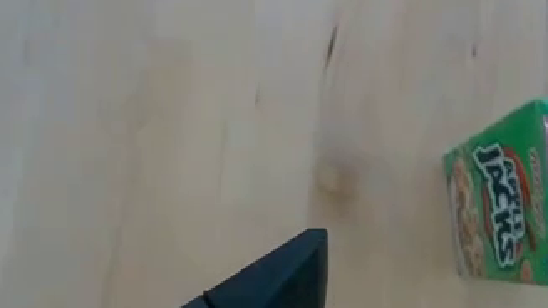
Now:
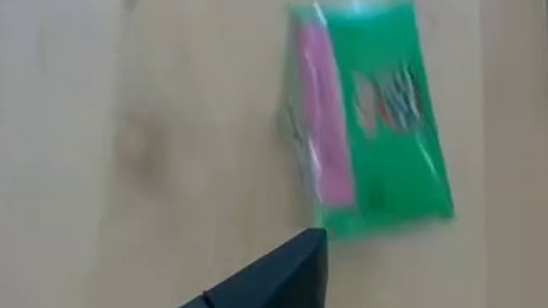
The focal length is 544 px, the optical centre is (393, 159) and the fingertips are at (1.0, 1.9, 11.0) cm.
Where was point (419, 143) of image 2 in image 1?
out of view
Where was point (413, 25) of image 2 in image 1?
out of view
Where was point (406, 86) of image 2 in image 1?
out of view
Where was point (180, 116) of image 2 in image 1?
[365, 159]
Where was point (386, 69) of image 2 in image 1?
out of view
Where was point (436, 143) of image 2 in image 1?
out of view
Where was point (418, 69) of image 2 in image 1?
out of view
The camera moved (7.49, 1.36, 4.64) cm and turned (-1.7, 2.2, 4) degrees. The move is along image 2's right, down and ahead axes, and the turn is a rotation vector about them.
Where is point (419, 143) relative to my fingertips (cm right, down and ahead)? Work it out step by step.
In image 1: out of view, so can't triangulate
Estimated depth ≈ 15.6 cm
Right of the camera = (x − centre x) × depth ÷ focal length = (419 − 393) × 15.6 ÷ 544 = 0.7 cm
Down from the camera = (y − centre y) × depth ÷ focal length = (143 − 159) × 15.6 ÷ 544 = -0.5 cm
From the fingertips = (right, down, depth) − fingertips = (0.7, -0.5, 15.6) − (1.0, 1.9, 11.0) = (-0.3, -2.4, 4.6) cm
Between the fingers? no
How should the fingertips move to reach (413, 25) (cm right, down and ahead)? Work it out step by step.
In image 1: out of view, so can't triangulate
Estimated depth ≈ 16.5 cm
Right of the camera = (x − centre x) × depth ÷ focal length = (413 − 393) × 16.5 ÷ 544 = 0.6 cm
Down from the camera = (y − centre y) × depth ÷ focal length = (25 − 159) × 16.5 ÷ 544 = -4.1 cm
From the fingertips = (right, down, depth) − fingertips = (0.6, -4.1, 16.5) − (1.0, 1.9, 11.0) = (-0.4, -6.0, 5.5) cm
Between the fingers? no
